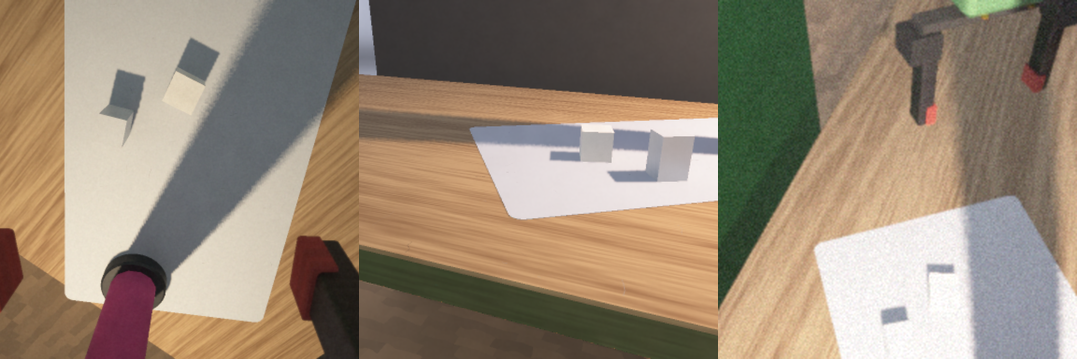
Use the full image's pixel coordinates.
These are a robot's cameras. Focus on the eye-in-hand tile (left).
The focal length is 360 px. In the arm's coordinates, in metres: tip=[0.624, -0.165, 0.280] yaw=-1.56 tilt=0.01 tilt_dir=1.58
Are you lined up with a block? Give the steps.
Block: pixel (113, 125)
Going straight down, the gripper lands at: (186, 92)
Gap right in the image ≈ -0.074 m
Gap up in the image ≈ -0.035 m
Image right, in the arm's axes = (cos(yaw), sin(yaw)) = (cos(-1.56), sin(-1.56)) = (0.011, -1.000)
Image up, in the arm's axes = (-sin(yaw), cos(yaw)) = (1.000, 0.011)
Move = gap right × image right + gap up × image up = -0.074 × (0.011, -1.000) + (-0.035) × (1.000, 0.011) = (-0.036, 0.074) m
New position = tip + move = (0.624, -0.165) + (-0.036, 0.074) = (0.588, -0.091) m
Distance to move = √((-0.036)² + 0.074²) = 0.082 m
Lined up (within 0.02 m)? 0.082 ≥ 0.02, so no
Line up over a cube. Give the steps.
Cube: pixel (184, 91)
Going straight down, the gripper lands at: (186, 92)
Gap right in the image ≈ -0.001 m
Gap up in the image ≈ 0.001 m
Image right, in the arm's axes = (cos(yaw), sin(yaw)) = (cos(-1.56), sin(-1.56)) = (0.011, -1.000)
Image up, in the arm's axes = (-sin(yaw), cos(yaw)) = (1.000, 0.011)
Move = gap right × image right + gap up × image up = -0.001 × (0.011, -1.000) + 0.001 × (1.000, 0.011) = (0.001, 0.001) m
New position = tip + move = (0.624, -0.165) + (0.001, 0.001) = (0.625, -0.164) m
Distance to move = √(0.001² + 0.001²) = 0.001 m
Lined up before moving (within 0.02 m)? 0.001 < 0.02, so yes
